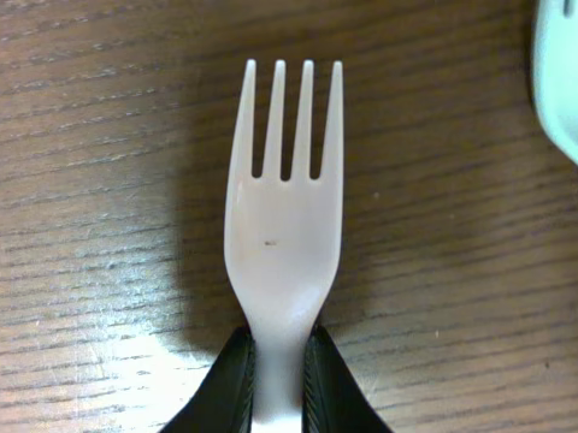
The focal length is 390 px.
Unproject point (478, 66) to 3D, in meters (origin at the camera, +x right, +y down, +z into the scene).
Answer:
(0.039, -0.031, 0.082)

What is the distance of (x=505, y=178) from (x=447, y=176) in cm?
1.3

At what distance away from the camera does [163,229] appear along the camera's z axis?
89mm

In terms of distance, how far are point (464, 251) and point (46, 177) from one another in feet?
0.317

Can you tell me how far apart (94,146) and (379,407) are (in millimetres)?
94

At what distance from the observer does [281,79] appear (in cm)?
8.2

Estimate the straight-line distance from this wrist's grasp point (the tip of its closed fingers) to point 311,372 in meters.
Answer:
0.024

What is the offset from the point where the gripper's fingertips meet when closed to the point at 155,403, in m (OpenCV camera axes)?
(-0.031, 0.014, 0.005)

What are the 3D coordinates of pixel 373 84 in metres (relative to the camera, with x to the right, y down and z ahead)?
(0.018, -0.028, 0.082)

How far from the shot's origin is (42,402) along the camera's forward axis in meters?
0.100

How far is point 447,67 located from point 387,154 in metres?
0.021

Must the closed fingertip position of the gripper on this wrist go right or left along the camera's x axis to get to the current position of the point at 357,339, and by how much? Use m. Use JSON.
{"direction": "right", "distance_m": 0.020}

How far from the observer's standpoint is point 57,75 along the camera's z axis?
0.264 feet

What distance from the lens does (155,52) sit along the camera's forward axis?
80mm

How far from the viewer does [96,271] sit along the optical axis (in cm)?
9.1

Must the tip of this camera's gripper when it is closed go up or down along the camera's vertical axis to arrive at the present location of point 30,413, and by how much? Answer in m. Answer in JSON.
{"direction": "down", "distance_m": 0.018}

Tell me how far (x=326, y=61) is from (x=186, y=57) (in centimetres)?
2.9

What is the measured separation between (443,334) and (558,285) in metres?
0.029

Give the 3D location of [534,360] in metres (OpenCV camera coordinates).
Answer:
(0.061, 0.036, 0.099)

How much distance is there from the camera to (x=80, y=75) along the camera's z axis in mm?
80

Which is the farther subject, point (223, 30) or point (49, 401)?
point (49, 401)

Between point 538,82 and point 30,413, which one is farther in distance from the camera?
point 30,413

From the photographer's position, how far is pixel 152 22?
7.8cm

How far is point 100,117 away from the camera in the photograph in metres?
0.083

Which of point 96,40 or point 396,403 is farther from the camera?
point 396,403
